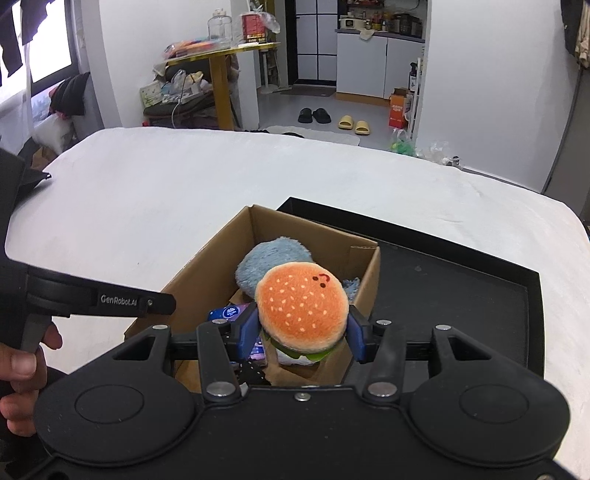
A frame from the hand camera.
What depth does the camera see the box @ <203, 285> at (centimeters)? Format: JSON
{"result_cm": 25.8}
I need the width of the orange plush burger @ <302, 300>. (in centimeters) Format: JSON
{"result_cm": 4.0}
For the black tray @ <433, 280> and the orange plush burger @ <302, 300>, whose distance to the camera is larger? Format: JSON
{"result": "black tray"}
